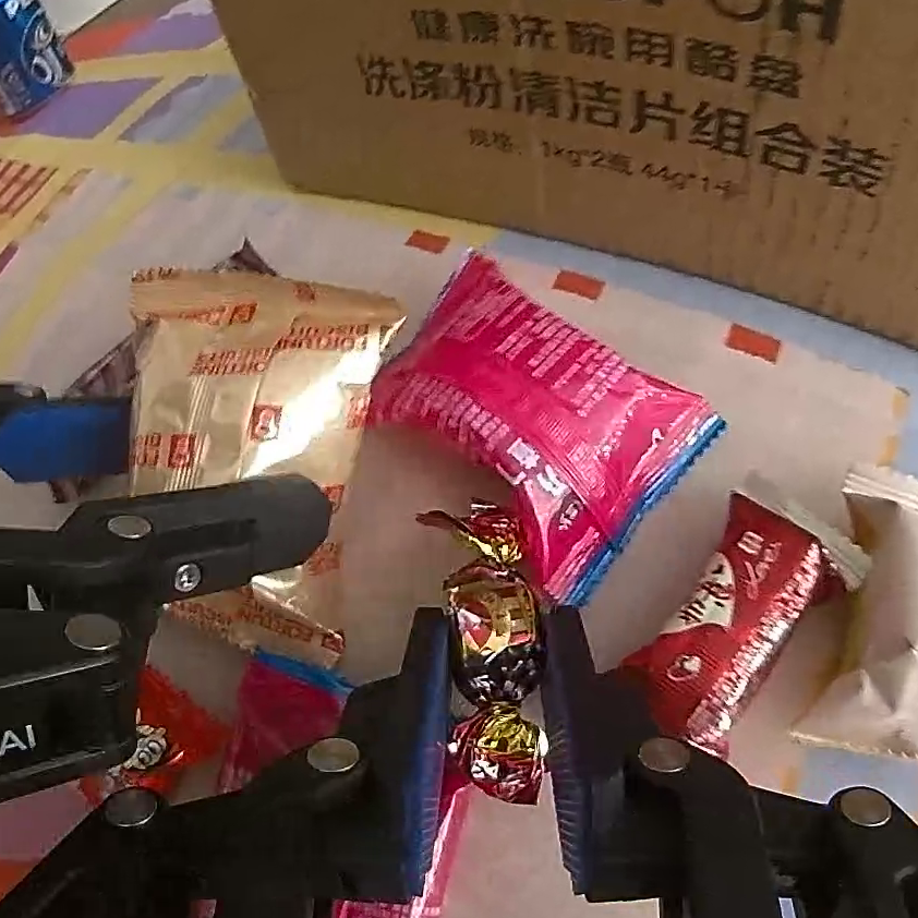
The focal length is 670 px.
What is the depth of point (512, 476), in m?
0.127
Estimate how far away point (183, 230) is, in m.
0.226
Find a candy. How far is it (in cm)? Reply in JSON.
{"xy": [778, 563], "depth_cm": 11.7}
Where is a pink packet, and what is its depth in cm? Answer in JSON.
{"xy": [591, 439], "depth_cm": 13.1}
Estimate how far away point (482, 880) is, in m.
0.110
